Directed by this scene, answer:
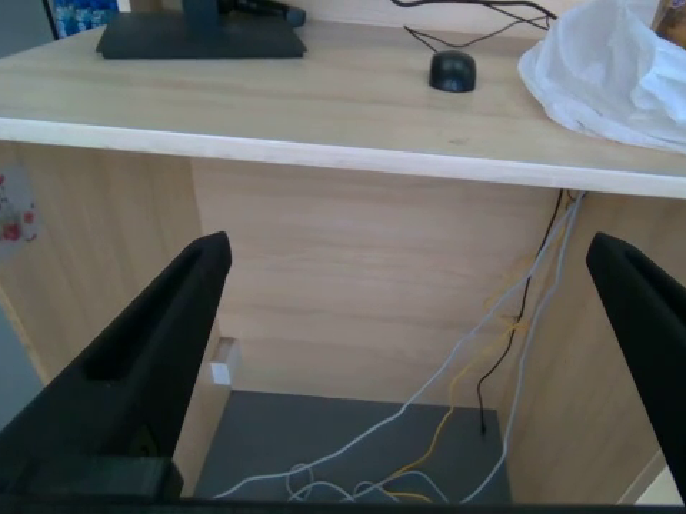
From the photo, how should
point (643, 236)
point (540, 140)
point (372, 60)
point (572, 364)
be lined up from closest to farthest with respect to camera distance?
point (540, 140) → point (372, 60) → point (643, 236) → point (572, 364)

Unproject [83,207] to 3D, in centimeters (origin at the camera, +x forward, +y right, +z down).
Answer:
(62.6, -33.5, -6.3)

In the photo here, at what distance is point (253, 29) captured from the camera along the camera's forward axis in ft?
1.869

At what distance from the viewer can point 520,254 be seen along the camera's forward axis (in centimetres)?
91.7

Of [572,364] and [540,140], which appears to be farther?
[572,364]

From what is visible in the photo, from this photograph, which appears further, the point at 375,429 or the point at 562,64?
the point at 375,429

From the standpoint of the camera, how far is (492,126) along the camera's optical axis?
15.89 inches

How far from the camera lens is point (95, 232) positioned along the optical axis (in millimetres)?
657

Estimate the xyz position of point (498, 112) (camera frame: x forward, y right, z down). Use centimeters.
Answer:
(43.4, 14.6, -13.7)

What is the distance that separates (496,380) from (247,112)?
0.960m

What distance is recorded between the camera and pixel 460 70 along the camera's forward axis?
0.474 metres

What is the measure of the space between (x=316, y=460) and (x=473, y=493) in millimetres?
381

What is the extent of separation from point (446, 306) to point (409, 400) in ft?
1.133

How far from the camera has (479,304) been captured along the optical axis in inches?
39.69

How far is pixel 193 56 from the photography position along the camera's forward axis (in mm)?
524

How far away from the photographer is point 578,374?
2.599 feet

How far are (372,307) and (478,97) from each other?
2.132ft

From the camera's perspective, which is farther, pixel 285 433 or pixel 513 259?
pixel 285 433

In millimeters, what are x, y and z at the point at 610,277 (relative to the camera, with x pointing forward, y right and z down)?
(120, 72, 6)

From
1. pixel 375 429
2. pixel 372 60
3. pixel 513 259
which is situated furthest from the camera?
pixel 375 429

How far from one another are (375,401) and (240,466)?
363 mm

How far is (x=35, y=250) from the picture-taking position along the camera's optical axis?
0.585 meters

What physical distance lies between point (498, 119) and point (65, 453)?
425mm
